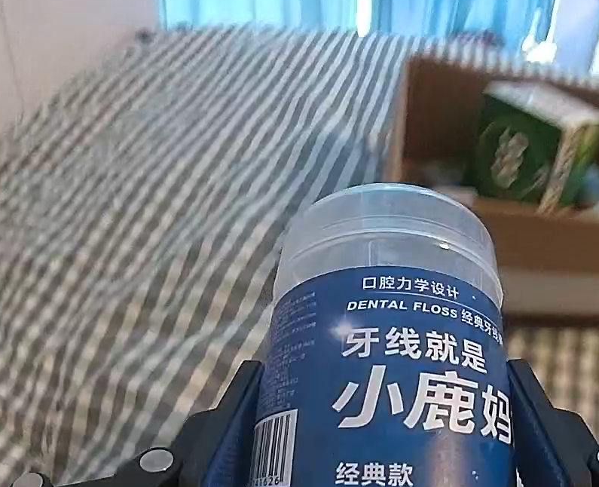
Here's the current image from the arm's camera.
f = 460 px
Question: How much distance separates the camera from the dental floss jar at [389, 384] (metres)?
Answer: ~0.079 m

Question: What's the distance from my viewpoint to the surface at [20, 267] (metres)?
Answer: ~0.366 m

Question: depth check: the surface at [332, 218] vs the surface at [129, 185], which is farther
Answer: The surface at [129, 185]

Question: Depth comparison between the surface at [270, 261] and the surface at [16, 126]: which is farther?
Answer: The surface at [16, 126]

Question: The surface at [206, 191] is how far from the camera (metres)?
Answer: ~0.412 m

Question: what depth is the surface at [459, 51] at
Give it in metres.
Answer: ~0.596 m

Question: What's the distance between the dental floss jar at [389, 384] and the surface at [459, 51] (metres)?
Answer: ~0.632 m

